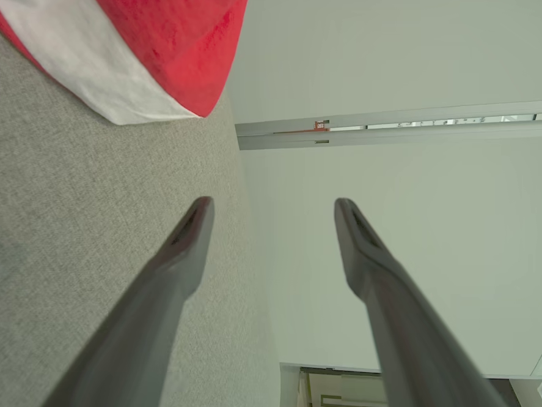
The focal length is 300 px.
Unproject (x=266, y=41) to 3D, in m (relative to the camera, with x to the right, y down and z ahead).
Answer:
(-0.009, -0.354, 0.634)

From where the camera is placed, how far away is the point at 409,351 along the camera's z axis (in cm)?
6.2

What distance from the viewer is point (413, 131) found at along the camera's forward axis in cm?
68.6

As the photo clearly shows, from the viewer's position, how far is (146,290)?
69mm

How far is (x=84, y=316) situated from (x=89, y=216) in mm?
53

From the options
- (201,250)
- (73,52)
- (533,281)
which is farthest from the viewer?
(533,281)

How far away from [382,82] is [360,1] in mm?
168

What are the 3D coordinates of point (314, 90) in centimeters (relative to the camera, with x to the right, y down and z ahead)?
(10.0, -26.0, 67.5)

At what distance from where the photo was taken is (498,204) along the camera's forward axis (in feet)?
2.433

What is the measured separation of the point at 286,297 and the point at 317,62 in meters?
0.753

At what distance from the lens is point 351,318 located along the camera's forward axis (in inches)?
41.97

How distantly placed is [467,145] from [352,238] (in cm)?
74.6

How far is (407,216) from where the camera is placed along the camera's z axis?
2.623 feet

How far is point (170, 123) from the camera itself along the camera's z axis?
23.3 centimetres

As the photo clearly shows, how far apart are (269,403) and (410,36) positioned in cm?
78.7

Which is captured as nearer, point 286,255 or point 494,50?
point 494,50

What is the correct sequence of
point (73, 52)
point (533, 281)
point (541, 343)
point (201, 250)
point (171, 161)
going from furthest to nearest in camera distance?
point (541, 343) → point (533, 281) → point (171, 161) → point (73, 52) → point (201, 250)

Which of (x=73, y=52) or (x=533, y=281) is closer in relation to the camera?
(x=73, y=52)

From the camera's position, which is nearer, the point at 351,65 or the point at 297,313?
the point at 351,65

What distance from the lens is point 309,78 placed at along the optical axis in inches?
26.11

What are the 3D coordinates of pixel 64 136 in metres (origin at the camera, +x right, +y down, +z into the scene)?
(-0.102, -0.033, 0.142)

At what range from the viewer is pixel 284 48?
2.090ft

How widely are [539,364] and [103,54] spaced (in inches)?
58.17
